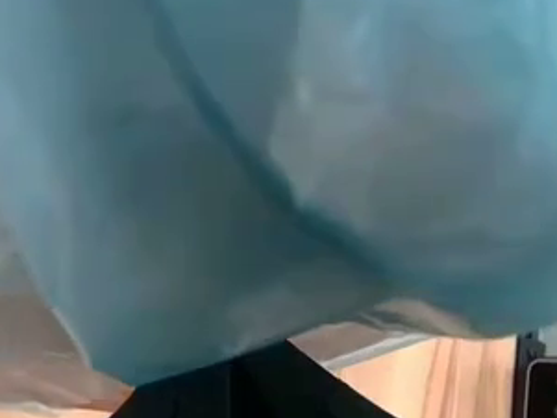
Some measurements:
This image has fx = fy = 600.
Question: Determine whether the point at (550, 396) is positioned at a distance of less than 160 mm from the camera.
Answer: nope

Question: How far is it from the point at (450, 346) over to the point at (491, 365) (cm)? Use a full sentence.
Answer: The distance separating the point at (450, 346) and the point at (491, 365) is roughly 3.5 cm.

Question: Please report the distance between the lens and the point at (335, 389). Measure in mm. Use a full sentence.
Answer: The point at (335, 389) sits 74 mm from the camera.

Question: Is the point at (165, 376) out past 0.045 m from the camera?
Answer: yep

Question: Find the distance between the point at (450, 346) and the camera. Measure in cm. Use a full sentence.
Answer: The camera is separated from the point at (450, 346) by 38.1 cm.

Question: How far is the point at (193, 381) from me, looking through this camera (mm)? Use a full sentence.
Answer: The point at (193, 381) has a depth from the camera of 73 mm.

